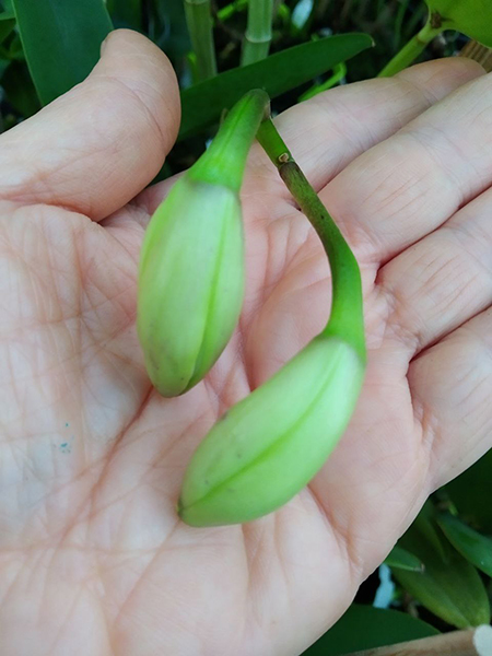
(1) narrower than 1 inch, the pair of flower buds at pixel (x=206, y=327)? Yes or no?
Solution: No.
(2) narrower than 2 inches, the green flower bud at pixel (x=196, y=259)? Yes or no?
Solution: Yes.
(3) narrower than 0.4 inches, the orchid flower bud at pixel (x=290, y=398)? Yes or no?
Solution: No.
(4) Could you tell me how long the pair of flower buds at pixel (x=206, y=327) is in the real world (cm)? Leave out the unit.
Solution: 8.4
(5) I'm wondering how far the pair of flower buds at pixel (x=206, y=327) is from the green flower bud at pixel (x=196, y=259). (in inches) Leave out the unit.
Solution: 0.6
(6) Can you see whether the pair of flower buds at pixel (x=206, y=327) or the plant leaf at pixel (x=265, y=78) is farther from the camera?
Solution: plant leaf
